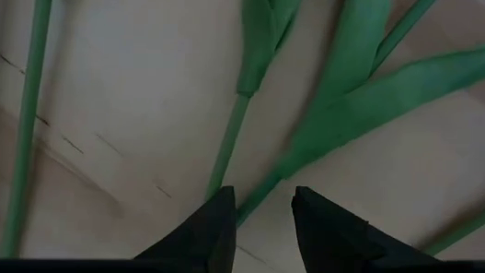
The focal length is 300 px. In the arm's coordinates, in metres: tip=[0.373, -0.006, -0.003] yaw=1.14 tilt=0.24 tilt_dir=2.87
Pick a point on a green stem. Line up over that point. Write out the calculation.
Green stem: at (266, 191)
Spot straight below the gripper: (268, 197)
Offset right in the image ≈ 0.000 m
Offset up in the image ≈ 0.002 m
Image right, in the arm's axes = (cos(yaw), sin(yaw)) = (cos(1.14), sin(1.14)) = (0.418, 0.909)
Image up, in the arm's axes = (-sin(yaw), cos(yaw)) = (-0.909, 0.418)
Move = offset right × image right + offset up × image up = 0.000 × (0.418, 0.909) + 0.002 × (-0.909, 0.418) = (-0.002, 0.001) m
New position = tip + move = (0.373, -0.006) + (-0.002, 0.001) = (0.371, -0.005) m
Length of the move = √((-0.002)² + 0.001²) = 0.002 m
Lined up before moving (within 0.02 m)? 0.002 < 0.02, so yes
